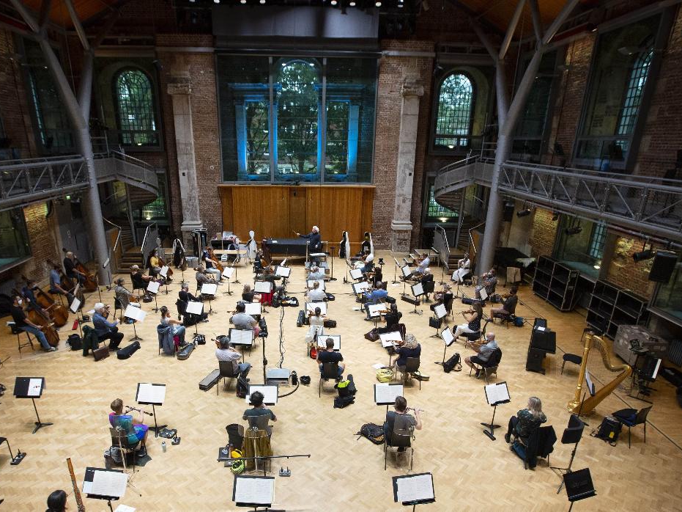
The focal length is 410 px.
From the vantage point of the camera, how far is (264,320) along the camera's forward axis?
11.9 m

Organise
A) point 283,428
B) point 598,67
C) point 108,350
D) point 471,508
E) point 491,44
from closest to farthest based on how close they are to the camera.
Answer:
point 471,508 < point 283,428 < point 108,350 < point 598,67 < point 491,44

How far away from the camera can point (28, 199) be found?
11.0m

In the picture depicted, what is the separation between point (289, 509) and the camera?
6.45 meters

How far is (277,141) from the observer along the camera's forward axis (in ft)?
61.6

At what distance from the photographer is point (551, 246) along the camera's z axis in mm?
15879

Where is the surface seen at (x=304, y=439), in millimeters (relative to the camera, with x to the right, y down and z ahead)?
(-735, 3565, 7926)

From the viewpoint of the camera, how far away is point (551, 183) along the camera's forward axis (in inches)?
485

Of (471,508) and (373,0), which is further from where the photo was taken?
(373,0)

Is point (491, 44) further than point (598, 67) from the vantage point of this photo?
Yes

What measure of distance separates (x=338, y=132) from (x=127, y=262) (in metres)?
11.0

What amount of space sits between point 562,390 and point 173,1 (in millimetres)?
18758

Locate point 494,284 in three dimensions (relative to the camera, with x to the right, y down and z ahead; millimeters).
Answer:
(5208, 999, 14650)

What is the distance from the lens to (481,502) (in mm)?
6865

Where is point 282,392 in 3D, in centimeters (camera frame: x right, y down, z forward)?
(-137, 314, 932)

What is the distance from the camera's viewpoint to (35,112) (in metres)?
14.0

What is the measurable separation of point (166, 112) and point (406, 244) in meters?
12.6

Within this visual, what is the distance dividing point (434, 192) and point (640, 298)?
9.28 m

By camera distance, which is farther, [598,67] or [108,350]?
[598,67]

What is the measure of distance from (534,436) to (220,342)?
20.7 ft

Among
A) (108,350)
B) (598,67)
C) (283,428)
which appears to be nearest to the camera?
(283,428)

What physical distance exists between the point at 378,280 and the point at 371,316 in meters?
2.28

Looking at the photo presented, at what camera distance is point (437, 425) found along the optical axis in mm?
8591
